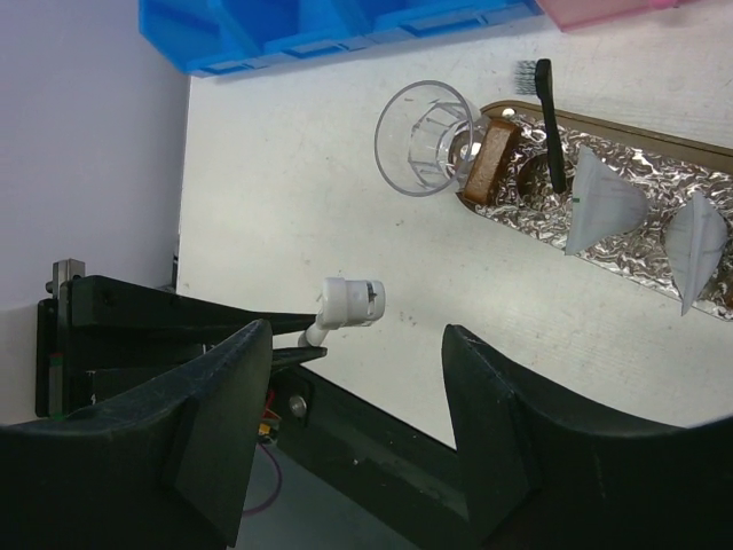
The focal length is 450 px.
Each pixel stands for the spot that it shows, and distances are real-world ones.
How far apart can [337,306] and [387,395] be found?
38.2 cm

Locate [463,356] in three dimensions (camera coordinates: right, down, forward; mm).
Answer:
(26, 22, 117)

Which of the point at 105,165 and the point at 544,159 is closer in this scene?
the point at 544,159

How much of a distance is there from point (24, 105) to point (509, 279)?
632 millimetres

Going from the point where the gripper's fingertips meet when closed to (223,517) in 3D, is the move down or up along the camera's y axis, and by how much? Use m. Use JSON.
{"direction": "down", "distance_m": 0.035}

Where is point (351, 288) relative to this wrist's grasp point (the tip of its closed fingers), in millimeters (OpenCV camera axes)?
(-2, -13, 17)

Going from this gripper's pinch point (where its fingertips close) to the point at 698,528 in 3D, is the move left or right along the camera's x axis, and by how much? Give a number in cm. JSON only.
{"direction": "right", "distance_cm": 3.4}

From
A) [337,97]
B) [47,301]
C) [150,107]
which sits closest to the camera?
[47,301]

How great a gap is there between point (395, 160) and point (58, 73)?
51.5 cm

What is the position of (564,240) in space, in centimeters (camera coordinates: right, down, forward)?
(13.5, -2.3, 30.4)

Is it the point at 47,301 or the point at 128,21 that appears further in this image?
the point at 128,21

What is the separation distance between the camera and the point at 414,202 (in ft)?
1.55

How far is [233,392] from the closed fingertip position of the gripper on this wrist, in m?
0.05

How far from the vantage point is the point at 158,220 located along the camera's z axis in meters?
0.76

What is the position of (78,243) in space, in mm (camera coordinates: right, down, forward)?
(-429, -45, 671)

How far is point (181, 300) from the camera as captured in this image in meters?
0.22

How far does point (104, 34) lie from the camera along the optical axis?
61.8cm

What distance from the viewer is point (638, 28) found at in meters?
0.34

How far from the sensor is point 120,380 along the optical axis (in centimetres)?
18.8

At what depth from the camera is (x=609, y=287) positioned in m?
0.37

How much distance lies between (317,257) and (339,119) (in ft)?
0.54

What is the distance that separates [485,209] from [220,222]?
0.46m

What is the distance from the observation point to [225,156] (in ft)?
2.14

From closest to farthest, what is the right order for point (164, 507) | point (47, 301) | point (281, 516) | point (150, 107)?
point (164, 507)
point (47, 301)
point (281, 516)
point (150, 107)

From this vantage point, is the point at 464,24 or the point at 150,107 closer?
the point at 464,24

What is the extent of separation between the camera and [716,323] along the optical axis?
33.1 cm

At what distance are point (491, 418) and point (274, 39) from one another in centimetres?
53.6
